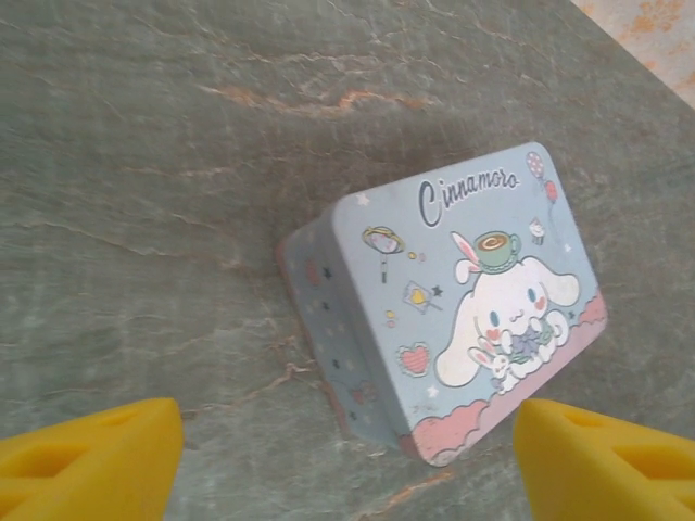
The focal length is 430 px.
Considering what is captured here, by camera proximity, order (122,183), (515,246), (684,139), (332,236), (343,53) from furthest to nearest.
(684,139) → (343,53) → (515,246) → (122,183) → (332,236)

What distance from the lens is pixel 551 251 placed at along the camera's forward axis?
0.834 feet

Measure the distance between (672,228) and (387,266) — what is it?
19.63 inches

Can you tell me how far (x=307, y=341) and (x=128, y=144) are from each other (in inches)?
5.57

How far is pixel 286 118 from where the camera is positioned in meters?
0.267

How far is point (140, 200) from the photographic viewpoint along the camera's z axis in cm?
21.5

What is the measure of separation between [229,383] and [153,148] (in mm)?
130

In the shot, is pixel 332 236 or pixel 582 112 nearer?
pixel 332 236

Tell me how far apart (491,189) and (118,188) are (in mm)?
196

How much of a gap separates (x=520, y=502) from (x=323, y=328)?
21.2cm

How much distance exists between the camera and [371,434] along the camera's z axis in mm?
221

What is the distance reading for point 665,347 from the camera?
17.69 inches

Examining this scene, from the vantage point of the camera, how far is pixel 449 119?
34.4 cm

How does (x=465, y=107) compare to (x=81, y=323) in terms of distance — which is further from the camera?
(x=465, y=107)

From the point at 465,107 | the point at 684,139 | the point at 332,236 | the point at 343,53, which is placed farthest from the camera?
the point at 684,139

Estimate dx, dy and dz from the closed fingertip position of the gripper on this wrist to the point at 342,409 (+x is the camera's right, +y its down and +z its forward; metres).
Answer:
(-0.001, 0.049, 0.146)

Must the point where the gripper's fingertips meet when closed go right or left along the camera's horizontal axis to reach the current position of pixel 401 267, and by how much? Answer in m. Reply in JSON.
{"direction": "right", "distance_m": 0.026}

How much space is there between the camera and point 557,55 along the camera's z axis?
45.2cm

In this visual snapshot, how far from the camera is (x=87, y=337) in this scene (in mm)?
193

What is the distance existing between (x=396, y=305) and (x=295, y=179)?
0.374 ft

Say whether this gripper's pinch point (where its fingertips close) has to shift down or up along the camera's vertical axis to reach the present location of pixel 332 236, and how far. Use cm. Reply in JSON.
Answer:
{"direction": "up", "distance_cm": 4.6}

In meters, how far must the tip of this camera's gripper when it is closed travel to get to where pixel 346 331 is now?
0.107

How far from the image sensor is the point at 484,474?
11.58 inches

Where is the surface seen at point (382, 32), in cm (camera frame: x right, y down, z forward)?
(3.1, -17.6, 32.6)

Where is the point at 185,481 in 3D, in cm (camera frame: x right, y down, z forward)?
(-7.5, 10.5, 20.2)

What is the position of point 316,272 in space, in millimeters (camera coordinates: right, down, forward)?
(-12, 6, 207)
